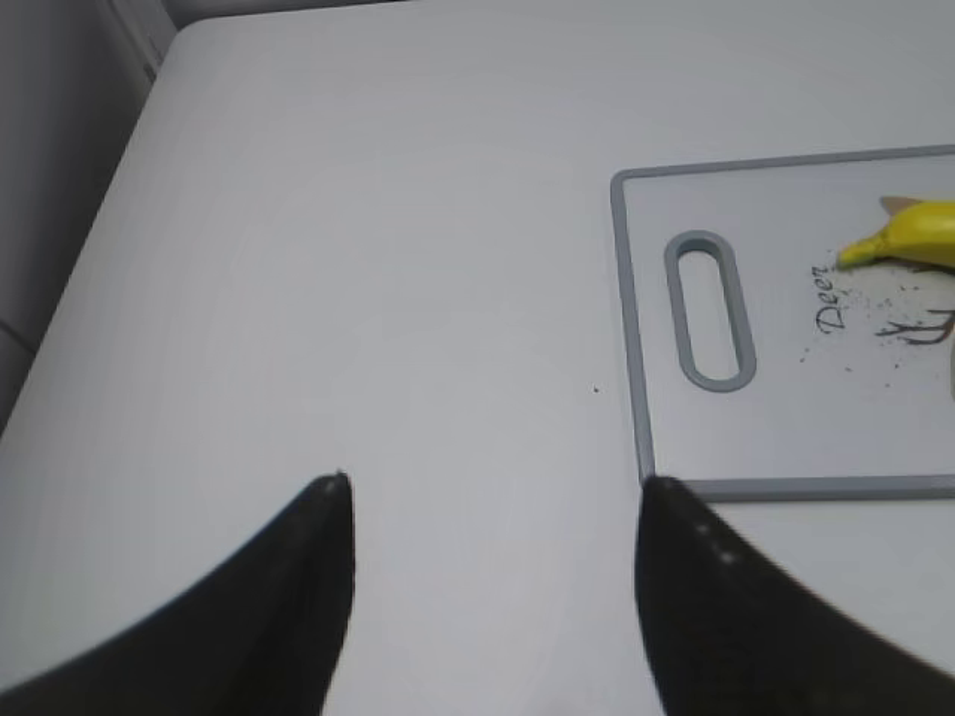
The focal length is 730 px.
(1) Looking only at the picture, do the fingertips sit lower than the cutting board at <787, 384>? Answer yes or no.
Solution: Yes
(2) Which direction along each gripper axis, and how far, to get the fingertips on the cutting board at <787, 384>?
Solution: 158 mm right, 88 mm down, 256 mm forward
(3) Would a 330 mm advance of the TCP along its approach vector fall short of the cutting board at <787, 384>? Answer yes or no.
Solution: No
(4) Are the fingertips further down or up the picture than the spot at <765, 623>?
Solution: Up
